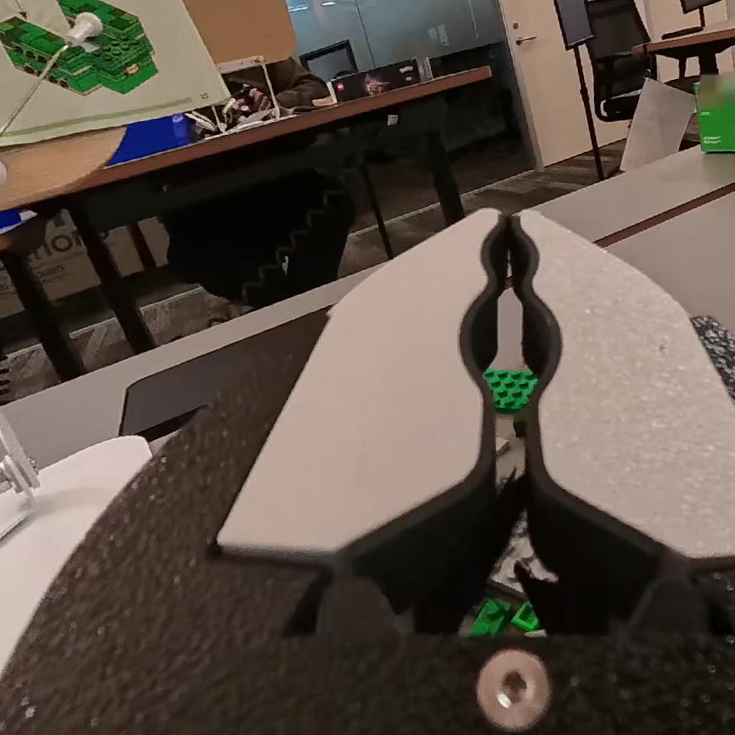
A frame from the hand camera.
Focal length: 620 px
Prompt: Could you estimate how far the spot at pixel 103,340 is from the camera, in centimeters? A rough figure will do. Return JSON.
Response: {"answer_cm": 345}

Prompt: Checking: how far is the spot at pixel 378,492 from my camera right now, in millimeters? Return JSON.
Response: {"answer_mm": 74}

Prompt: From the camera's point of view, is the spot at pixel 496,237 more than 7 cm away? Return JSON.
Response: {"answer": true}

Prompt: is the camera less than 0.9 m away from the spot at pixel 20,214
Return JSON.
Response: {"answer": false}

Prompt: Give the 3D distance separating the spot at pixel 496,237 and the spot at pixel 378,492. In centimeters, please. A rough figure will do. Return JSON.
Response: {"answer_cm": 6}

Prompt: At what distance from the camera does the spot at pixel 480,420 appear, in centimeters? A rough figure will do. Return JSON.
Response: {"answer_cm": 8}

